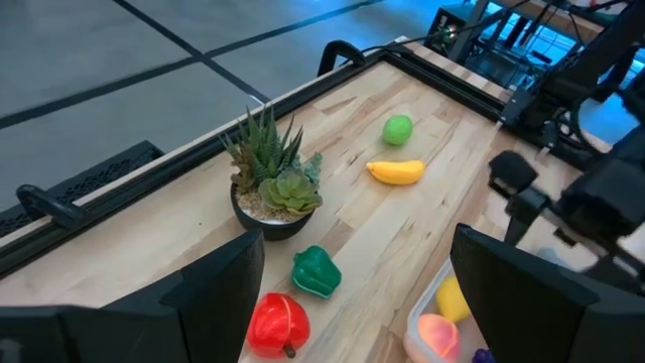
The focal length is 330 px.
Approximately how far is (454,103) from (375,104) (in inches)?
8.22

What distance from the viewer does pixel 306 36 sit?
2760 millimetres

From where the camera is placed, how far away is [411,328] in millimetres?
304

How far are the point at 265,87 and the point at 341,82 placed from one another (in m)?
1.57

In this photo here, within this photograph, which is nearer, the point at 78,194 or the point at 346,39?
the point at 78,194

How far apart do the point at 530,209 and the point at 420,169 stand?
0.731 ft

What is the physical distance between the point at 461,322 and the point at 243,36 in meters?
2.63

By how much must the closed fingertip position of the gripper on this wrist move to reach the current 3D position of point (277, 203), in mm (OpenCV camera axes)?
(-62, 1, 247)

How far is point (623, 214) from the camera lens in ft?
0.84

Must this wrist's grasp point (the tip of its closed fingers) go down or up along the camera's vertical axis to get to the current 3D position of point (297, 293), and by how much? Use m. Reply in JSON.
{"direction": "down", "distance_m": 0.104}

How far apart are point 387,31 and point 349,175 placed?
125.50 inches

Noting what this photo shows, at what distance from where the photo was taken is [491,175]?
13.60 inches

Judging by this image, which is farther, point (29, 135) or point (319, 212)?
point (29, 135)

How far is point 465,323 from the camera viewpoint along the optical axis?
1.275ft

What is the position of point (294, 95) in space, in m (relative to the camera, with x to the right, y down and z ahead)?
(-0.056, -0.164, 0.596)

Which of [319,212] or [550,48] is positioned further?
[550,48]

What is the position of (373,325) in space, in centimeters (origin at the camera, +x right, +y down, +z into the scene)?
(5.4, 15.7, 36.5)

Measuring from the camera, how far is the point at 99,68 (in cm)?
188.1

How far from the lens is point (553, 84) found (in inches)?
24.19

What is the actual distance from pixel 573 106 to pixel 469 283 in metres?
0.70

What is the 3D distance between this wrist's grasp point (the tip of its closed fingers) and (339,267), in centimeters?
30.4

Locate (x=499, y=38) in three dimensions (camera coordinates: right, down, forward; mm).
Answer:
(1659, -1394, 3085)

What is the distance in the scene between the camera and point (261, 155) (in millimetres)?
368

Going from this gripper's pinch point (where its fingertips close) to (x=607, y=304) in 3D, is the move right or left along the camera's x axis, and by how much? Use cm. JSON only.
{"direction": "right", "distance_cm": 4.0}

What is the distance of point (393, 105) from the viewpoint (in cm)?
68.2

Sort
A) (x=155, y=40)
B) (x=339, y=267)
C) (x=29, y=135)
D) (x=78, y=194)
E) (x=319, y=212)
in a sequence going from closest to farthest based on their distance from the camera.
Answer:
(x=339, y=267) → (x=319, y=212) → (x=78, y=194) → (x=29, y=135) → (x=155, y=40)

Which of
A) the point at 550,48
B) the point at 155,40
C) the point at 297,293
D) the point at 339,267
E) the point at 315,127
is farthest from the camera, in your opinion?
the point at 550,48
